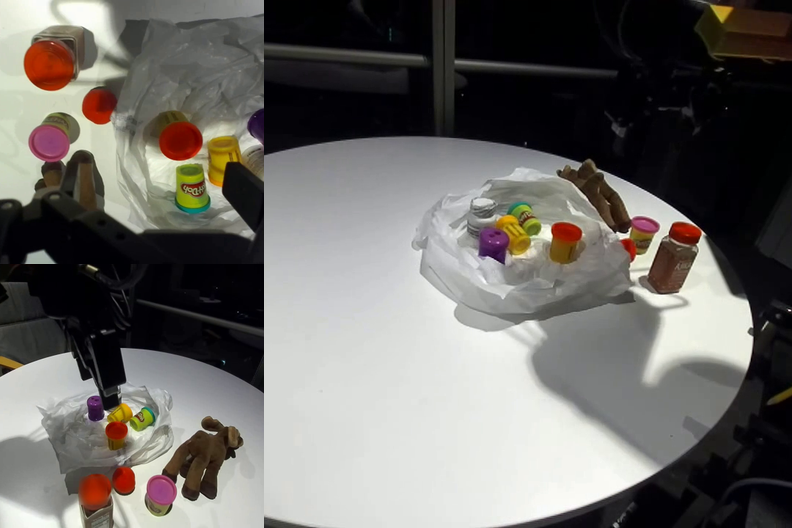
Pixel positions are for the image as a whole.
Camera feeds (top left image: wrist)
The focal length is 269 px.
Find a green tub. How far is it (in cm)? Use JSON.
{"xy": [191, 187], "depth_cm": 36.9}
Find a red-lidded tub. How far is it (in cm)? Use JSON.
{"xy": [180, 141], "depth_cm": 32.2}
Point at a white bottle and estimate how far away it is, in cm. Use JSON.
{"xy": [263, 167], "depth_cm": 32.9}
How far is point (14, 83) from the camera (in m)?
0.355
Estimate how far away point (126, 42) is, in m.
0.324
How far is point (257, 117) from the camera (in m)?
0.344
